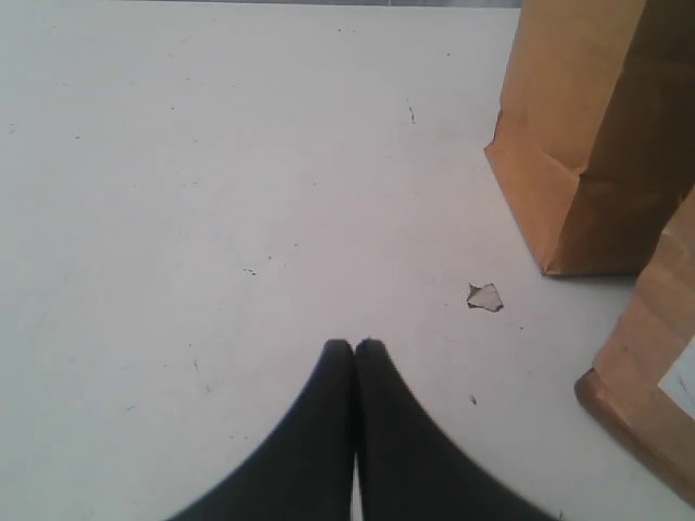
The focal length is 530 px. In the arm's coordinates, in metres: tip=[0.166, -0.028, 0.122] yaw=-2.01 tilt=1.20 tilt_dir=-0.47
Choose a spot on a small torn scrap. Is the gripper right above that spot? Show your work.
Small torn scrap: at (484, 295)
Where the gripper would land: below the picture
Error right in the picture ≈ 0.090 m
Error up in the picture ≈ 0.143 m
Picture right, in the arm's axes = (cos(yaw), sin(yaw)) = (cos(-2.01), sin(-2.01)) = (-0.425, -0.905)
Picture up, in the arm's axes = (-sin(yaw), cos(yaw)) = (0.905, -0.425)
Move = error right · picture right + error up · picture up = 0.090 · (-0.425, -0.905) + 0.143 · (0.905, -0.425) = (0.091, -0.142) m
New position = tip + move = (0.166, -0.028) + (0.091, -0.142) = (0.257, -0.170) m
Length of the move = √(0.091² + (-0.142)²) = 0.169 m
Lined up (within 0.02 m)? 0.169 ≥ 0.02, so no
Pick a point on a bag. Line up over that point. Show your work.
Bag: at (592, 130)
Where the gripper would land: below the picture
Error right in the picture ≈ 0.114 m
Error up in the picture ≈ 0.151 m
Picture right, in the arm's axes = (cos(yaw), sin(yaw)) = (cos(-2.01), sin(-2.01)) = (-0.425, -0.905)
Picture up, in the arm's axes = (-sin(yaw), cos(yaw)) = (0.905, -0.425)
Move = error right · picture right + error up · picture up = 0.114 · (-0.425, -0.905) + 0.151 · (0.905, -0.425) = (0.088, -0.167) m
New position = tip + move = (0.166, -0.028) + (0.088, -0.167) = (0.254, -0.195) m
Length of the move = √(0.088² + (-0.167)²) = 0.189 m
Lined up before moving (within 0.02 m)? 0.189 ≥ 0.02, so no
